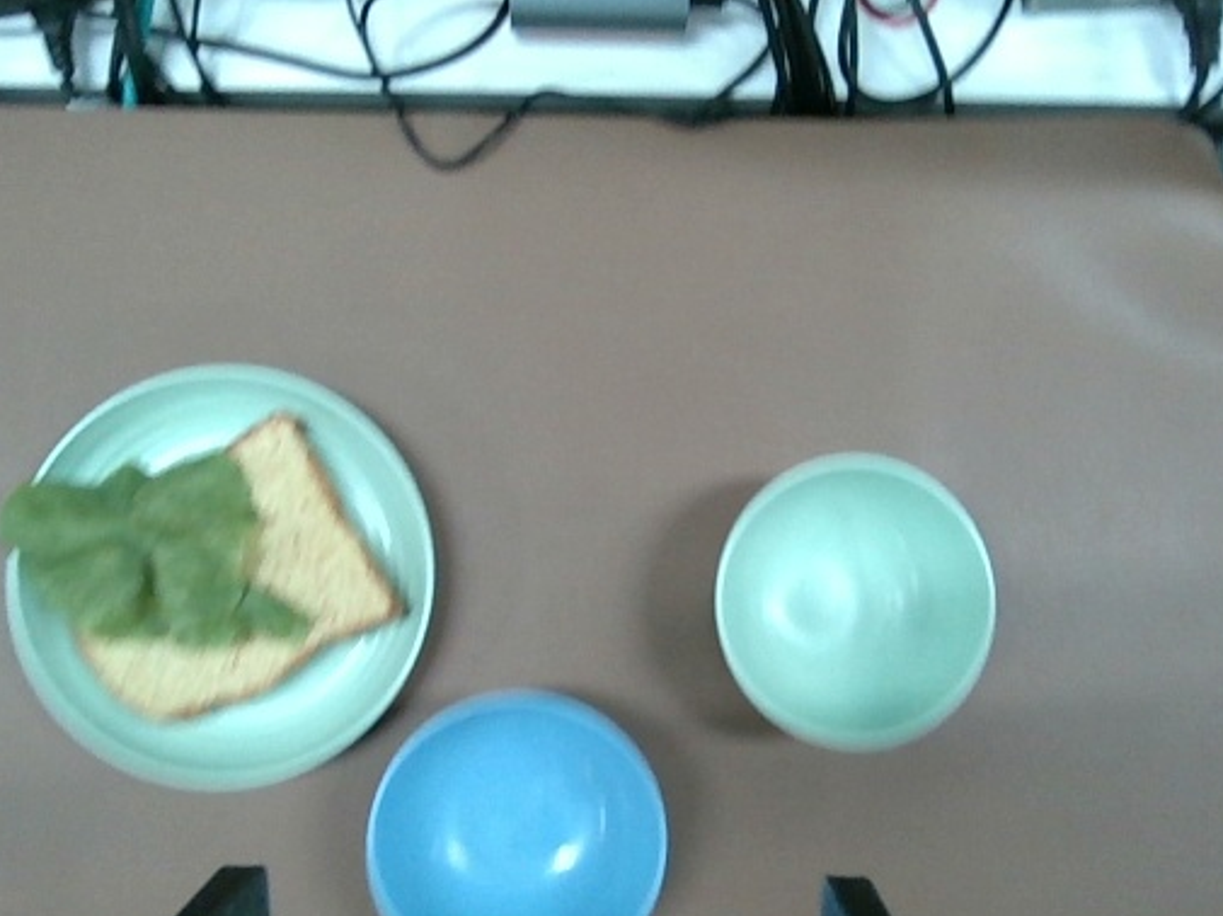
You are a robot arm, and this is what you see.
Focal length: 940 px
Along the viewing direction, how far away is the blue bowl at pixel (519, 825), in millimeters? 471 millimeters from the camera.
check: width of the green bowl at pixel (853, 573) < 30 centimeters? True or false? True
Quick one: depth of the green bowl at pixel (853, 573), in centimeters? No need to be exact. About 48 centimeters.
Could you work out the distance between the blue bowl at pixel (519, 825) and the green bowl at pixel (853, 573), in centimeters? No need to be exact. My estimate is 21 centimeters.
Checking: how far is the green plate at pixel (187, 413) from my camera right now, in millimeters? About 461 millimeters.
